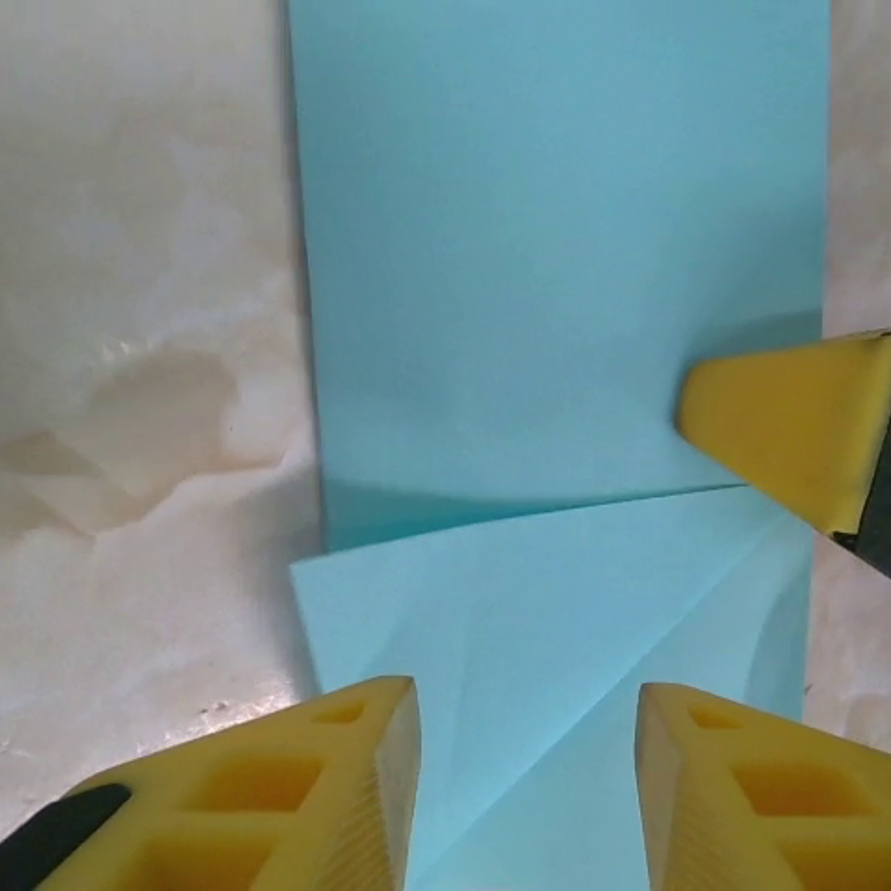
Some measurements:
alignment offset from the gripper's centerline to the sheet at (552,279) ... right 0.2 inches, up 1.3 inches
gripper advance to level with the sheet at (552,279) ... 4.0 inches
